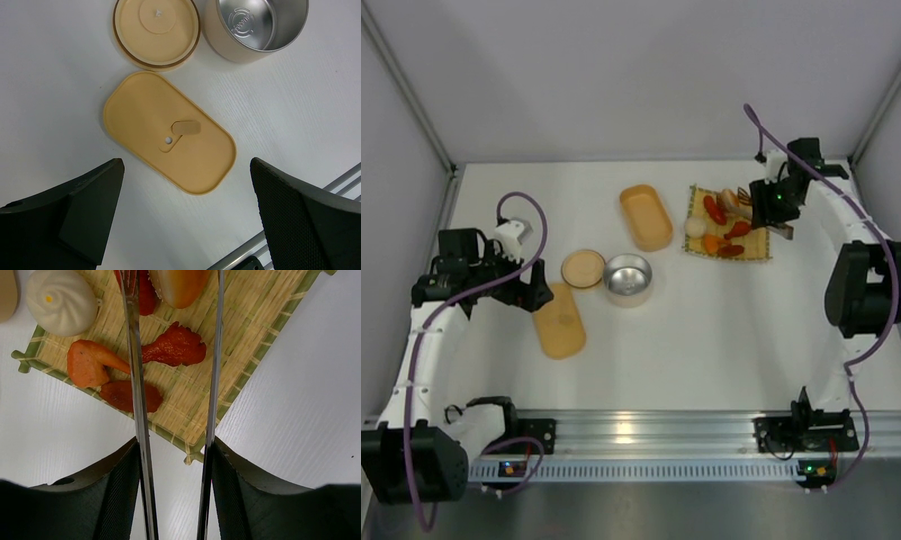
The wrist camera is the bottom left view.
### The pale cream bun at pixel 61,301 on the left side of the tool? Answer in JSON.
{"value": true}

